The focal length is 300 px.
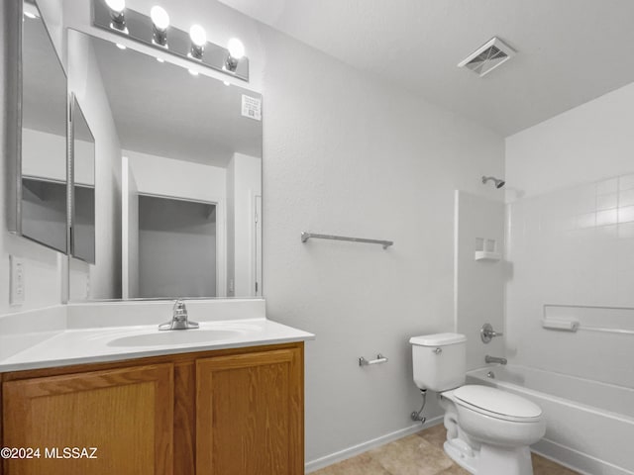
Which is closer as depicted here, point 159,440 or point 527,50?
point 159,440

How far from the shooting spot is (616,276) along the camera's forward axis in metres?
2.07

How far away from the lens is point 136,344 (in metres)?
1.10

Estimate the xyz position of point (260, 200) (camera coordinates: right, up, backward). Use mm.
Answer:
(-293, 191, -1541)

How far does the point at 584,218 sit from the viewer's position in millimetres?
2252

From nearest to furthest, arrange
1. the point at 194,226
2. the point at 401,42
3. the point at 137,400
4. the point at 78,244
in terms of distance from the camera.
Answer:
the point at 137,400 < the point at 78,244 < the point at 194,226 < the point at 401,42

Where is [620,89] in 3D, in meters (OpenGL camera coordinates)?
(2.12, 1.03, -2.09)

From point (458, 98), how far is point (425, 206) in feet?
2.78

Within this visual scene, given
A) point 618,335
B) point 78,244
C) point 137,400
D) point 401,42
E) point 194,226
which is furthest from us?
point 618,335

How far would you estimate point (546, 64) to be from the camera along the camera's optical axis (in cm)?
186

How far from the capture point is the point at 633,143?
2037 mm

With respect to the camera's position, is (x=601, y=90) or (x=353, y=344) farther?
(x=601, y=90)

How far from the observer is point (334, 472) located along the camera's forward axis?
159cm

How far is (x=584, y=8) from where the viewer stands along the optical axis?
1454 mm

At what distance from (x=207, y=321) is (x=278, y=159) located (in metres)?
0.89

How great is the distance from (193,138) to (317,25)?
0.90 meters

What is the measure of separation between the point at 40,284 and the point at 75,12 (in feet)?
3.56

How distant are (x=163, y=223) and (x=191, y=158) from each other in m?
0.33

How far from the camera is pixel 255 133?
5.09 ft

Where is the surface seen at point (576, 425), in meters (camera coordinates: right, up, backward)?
(1.47, -1.07, -1.70)

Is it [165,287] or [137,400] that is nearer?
[137,400]

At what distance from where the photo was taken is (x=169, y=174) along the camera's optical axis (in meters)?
1.39

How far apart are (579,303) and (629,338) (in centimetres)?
33
